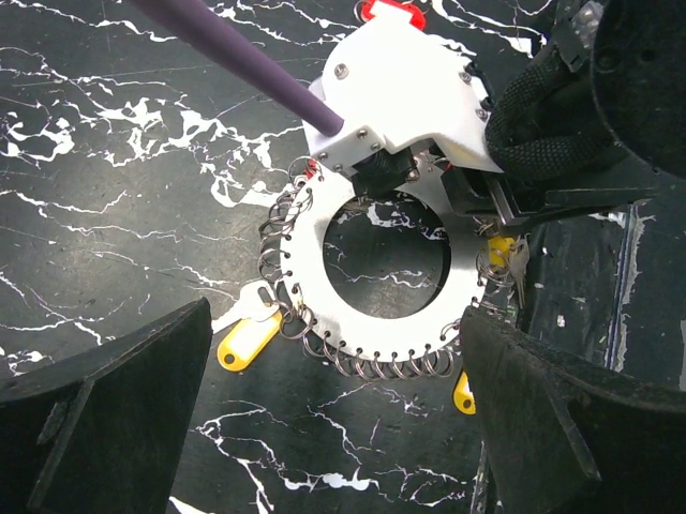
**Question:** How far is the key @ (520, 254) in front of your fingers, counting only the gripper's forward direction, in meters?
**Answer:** ~0.115 m

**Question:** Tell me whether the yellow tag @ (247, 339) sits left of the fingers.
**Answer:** Yes

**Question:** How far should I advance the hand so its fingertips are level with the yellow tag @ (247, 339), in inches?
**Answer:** ~1.9 in

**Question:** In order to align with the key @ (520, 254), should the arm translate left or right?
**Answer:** Right

